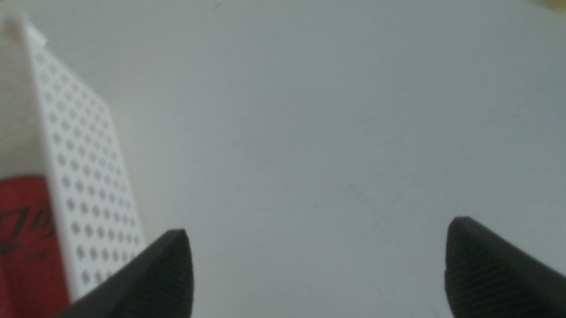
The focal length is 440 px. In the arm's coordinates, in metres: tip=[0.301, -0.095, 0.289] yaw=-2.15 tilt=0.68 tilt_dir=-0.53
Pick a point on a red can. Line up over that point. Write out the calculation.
Red can: pixel (32, 278)
Spot straight below the gripper: (330, 278)
Error right in the picture ≈ -0.228 m
Error up in the picture ≈ 0.004 m
Picture right, in the arm's axes = (cos(yaw), sin(yaw)) = (cos(-2.15), sin(-2.15)) = (-0.547, -0.837)
Picture up, in the arm's axes = (-sin(yaw), cos(yaw)) = (0.837, -0.547)
Move = error right × picture right + error up × picture up = -0.228 × (-0.547, -0.837) + 0.004 × (0.837, -0.547) = (0.128, 0.189) m
Target = tip + move = (0.301, -0.095) + (0.128, 0.189) = (0.429, 0.094) m
Length of the move = √(0.128² + 0.189²) = 0.228 m
Already lined up (within 0.02 m)? 0.228 ≥ 0.02, so no
